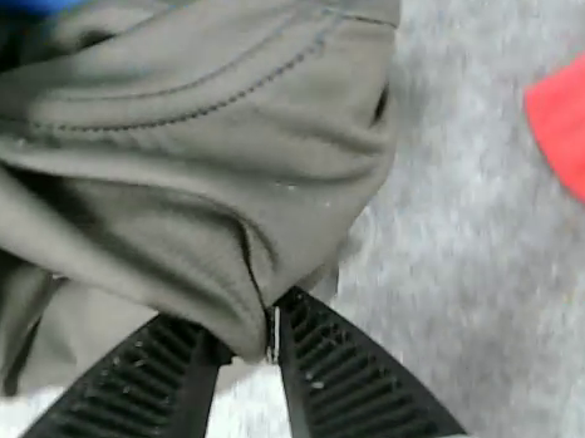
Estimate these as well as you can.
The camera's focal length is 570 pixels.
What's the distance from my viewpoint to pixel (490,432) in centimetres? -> Looks like 22.9cm.
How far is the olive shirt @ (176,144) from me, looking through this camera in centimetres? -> Roughly 12.1cm from the viewpoint.
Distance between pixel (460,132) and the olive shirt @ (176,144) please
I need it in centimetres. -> About 9.8cm.
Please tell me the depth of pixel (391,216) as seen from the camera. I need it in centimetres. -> It's roughly 19.1cm from the lens.
